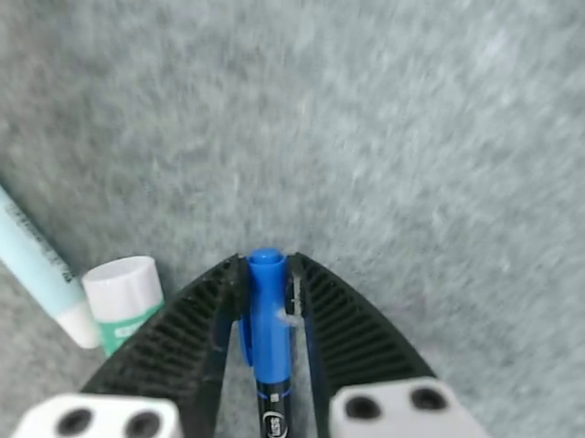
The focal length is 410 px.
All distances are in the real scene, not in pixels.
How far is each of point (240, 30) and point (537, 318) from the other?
12.4cm

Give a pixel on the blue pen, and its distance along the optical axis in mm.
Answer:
(268, 314), 120 mm

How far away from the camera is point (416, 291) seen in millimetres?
130

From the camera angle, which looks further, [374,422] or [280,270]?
[280,270]

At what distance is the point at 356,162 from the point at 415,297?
0.153 ft

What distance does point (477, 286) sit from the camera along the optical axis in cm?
12.9

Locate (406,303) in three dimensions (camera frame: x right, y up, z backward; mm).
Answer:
(37, -27, -131)

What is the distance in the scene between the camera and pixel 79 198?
0.125m

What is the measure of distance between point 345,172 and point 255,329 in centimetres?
5.3

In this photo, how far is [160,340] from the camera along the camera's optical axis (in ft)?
0.307

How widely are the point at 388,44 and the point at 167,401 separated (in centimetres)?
10.2

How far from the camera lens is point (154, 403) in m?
0.074

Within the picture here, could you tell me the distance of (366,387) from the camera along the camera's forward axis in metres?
0.078

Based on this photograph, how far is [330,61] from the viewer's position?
0.377ft

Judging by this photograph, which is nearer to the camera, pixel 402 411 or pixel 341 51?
pixel 402 411

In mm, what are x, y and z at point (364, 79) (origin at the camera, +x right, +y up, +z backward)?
(21, 38, -116)

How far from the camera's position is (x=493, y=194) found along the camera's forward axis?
0.122 m
